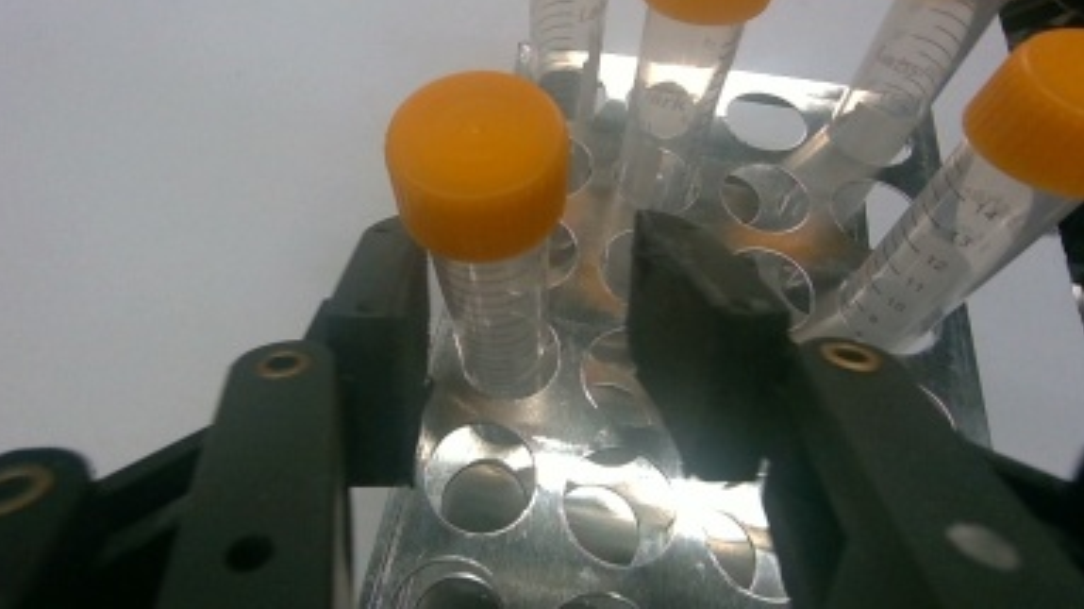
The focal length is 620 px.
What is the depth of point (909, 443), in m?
0.058
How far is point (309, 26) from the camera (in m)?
0.274
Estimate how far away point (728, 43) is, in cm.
9.9
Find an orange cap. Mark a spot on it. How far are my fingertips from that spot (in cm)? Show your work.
Where the fingertips would meet: at (534, 316), depth: about 11.2 cm
Orange cap: at (1025, 111), depth: about 7.8 cm
Ahead = object depth - fingertip depth = 7.8 - 11.2 = -3.4 cm
Right of the fingertips: about 6.0 cm
Down from the fingertips: about -2.9 cm
Straight-line distance = sqrt(ahead^2 + right^2 + down^2) = sqrt((-3.4)^2 + 6.0^2 + (-2.9)^2) = 7.5 cm
